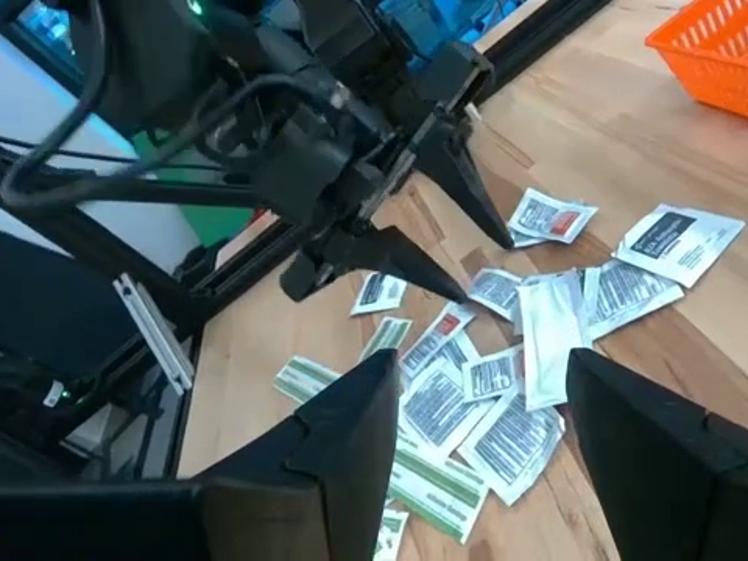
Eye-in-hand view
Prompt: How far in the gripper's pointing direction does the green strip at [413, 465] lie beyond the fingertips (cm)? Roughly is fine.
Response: 15 cm.

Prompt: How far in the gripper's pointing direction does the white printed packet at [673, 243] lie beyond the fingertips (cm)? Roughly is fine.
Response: 18 cm.

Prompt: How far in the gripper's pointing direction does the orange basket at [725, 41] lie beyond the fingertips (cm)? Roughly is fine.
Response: 29 cm.

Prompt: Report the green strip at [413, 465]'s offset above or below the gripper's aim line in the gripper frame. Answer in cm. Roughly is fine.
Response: Down: 15 cm.

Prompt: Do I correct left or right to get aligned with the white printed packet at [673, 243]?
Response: Right.

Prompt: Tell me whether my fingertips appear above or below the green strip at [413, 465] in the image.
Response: Above.

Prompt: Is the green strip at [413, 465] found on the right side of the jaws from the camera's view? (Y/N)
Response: N.

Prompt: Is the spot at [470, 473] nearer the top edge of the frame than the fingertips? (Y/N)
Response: N.

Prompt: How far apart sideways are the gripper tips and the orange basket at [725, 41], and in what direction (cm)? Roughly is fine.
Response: Right: 19 cm.

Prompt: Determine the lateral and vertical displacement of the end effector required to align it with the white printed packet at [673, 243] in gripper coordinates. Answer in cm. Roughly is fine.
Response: Right: 12 cm; down: 3 cm.

